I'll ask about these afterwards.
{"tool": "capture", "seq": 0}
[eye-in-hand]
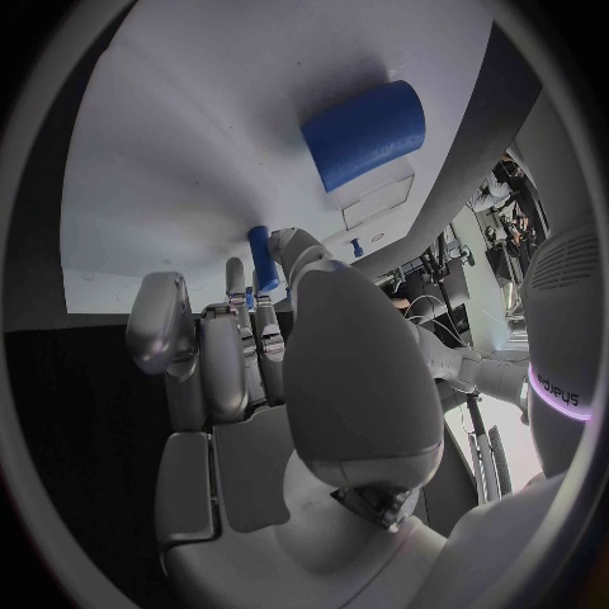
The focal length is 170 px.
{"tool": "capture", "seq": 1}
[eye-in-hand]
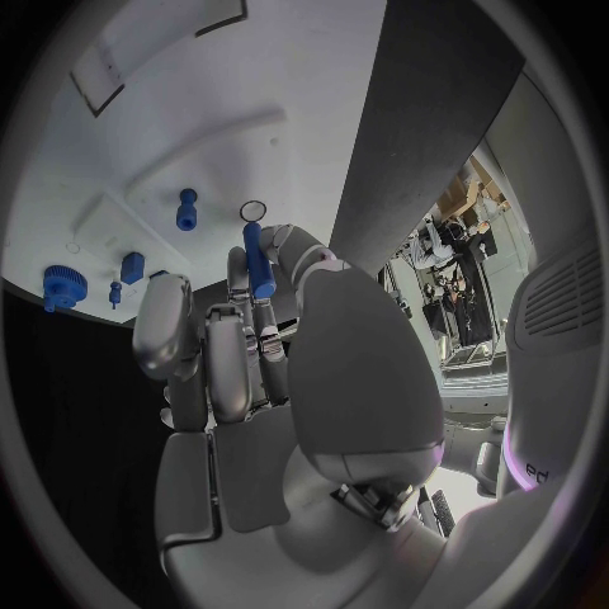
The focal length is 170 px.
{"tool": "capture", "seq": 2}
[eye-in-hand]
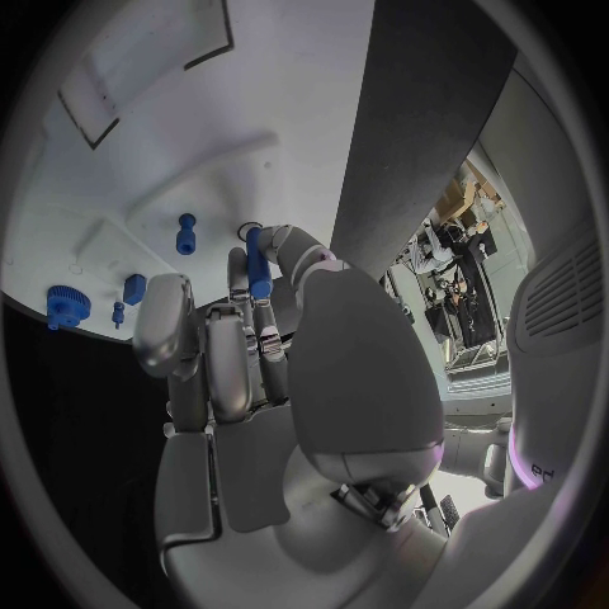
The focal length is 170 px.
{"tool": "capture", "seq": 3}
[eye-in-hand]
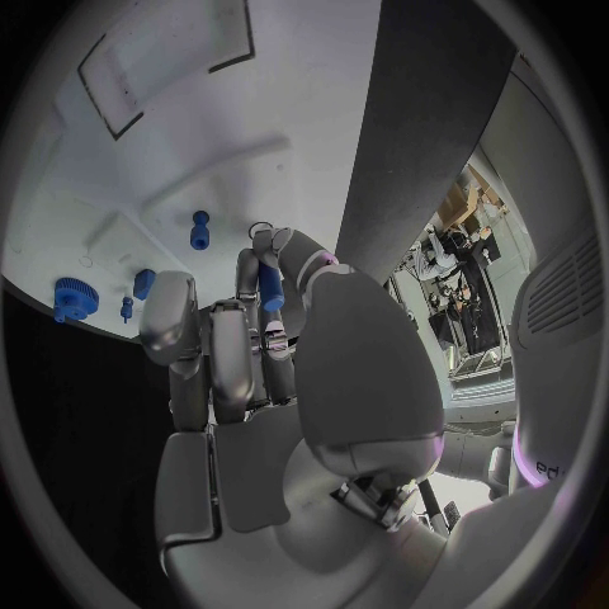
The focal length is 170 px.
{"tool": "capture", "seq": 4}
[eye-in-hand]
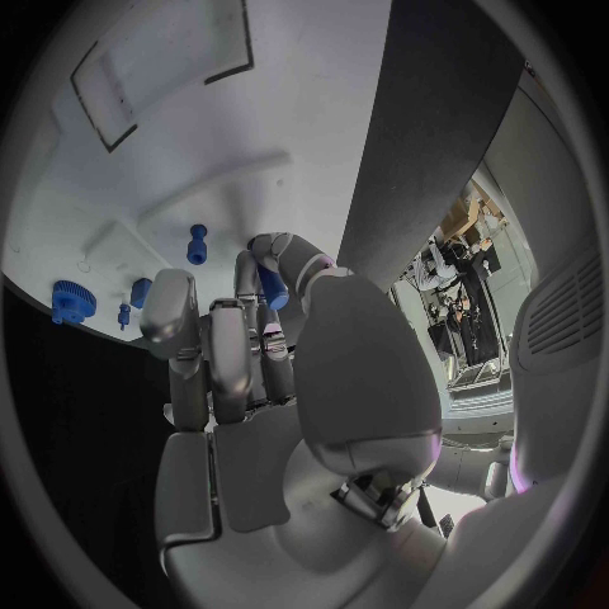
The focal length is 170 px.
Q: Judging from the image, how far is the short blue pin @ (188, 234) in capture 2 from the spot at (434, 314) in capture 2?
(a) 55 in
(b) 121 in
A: b
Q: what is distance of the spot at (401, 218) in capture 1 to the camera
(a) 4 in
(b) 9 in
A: b
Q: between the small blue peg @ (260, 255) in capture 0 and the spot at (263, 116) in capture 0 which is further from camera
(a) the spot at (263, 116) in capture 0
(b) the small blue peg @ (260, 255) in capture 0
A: b
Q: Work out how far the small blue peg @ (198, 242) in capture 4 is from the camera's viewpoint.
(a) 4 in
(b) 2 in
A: a
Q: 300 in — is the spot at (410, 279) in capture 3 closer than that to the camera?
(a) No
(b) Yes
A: b
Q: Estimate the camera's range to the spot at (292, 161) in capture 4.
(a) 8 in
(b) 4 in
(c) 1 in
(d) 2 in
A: b
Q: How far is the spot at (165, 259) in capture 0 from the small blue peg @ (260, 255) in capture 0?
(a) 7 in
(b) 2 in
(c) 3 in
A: c
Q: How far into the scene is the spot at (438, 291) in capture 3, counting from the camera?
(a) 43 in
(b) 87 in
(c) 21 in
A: b
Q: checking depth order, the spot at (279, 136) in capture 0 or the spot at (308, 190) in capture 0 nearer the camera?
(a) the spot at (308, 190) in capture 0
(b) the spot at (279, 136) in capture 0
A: b
